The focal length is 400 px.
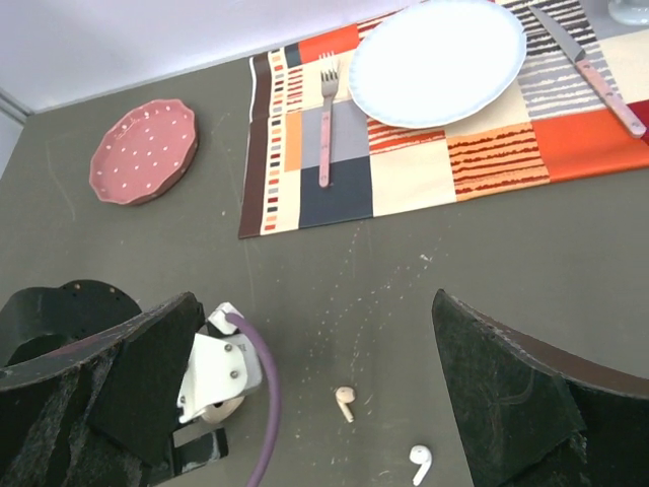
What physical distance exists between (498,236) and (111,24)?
27.05 inches

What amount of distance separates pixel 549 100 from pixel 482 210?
0.15 meters

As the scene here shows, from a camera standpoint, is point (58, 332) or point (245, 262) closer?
point (58, 332)

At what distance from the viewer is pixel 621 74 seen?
427mm

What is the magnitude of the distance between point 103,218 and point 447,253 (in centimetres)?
51.0

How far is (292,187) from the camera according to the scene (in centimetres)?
51.3

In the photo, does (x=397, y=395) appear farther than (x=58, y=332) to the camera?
Yes

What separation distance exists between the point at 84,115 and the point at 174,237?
1.321 ft

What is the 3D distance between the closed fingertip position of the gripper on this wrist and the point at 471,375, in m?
0.06

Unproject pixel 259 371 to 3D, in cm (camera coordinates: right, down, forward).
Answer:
(-4.7, 9.0, 28.4)

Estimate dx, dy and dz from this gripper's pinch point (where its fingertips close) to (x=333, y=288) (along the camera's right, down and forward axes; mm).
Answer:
(13, 26, 289)

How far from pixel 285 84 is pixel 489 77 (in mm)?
291

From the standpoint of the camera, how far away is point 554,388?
0.07 metres

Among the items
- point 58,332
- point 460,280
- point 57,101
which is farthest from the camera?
point 57,101

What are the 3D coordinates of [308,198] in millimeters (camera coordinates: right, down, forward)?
(-19, -60, 497)

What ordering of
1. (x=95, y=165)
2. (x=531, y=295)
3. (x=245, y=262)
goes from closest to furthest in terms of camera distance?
1. (x=531, y=295)
2. (x=245, y=262)
3. (x=95, y=165)

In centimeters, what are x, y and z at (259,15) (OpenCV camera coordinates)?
(-10.4, -36.7, 62.5)

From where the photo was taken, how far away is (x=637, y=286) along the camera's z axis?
34.6 cm

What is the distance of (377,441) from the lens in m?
0.36

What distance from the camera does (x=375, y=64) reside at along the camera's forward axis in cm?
51.9

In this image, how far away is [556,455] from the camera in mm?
72

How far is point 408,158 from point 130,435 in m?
0.43

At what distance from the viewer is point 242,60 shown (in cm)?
65.7

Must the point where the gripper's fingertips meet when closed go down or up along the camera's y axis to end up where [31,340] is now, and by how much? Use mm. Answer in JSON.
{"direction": "down", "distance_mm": 28}

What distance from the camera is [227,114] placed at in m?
0.61

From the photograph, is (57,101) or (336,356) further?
(57,101)

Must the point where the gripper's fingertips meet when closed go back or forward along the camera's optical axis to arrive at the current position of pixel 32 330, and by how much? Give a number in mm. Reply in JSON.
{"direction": "forward", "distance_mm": 53}
